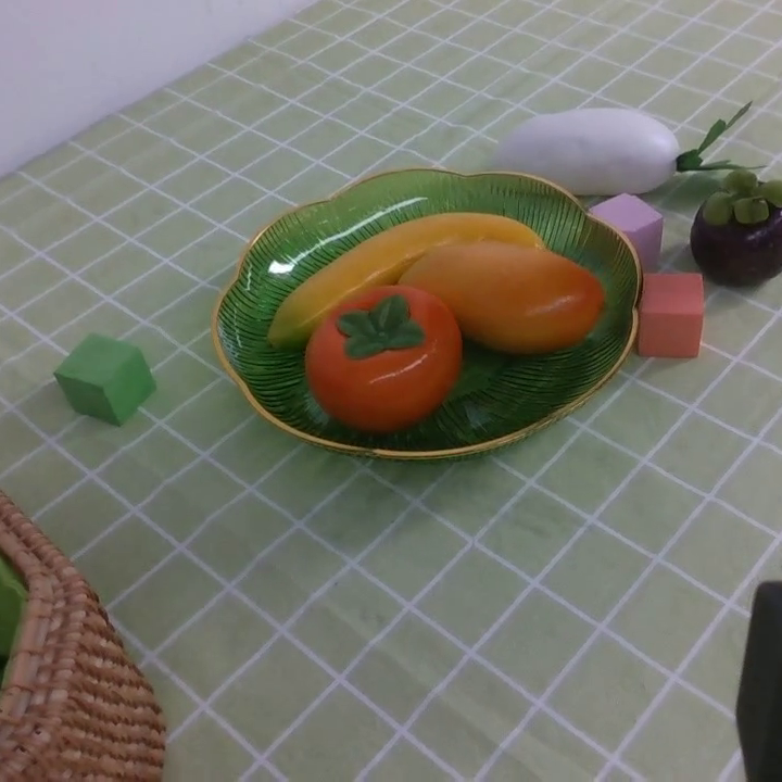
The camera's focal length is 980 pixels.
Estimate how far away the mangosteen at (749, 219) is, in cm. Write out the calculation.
True size ≈ 6.2 cm
Edge pixels: (730, 286), (761, 181)
Size in pixels = √((761 - 730)² + (286 - 181)²) = 109 px
Depth = focal length × true size / size in pixels = 980 × 6.2 / 109 = 55.7 cm
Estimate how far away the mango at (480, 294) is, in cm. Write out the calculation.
True size ≈ 11.0 cm
Edge pixels: (403, 285), (603, 310)
Size in pixels = √((603 - 403)² + (310 - 285)²) = 202 px
Depth = focal length × true size / size in pixels = 980 × 11.0 / 202 = 53.4 cm
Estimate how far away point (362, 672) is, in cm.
44.2
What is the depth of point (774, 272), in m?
0.58
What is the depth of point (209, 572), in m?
0.48
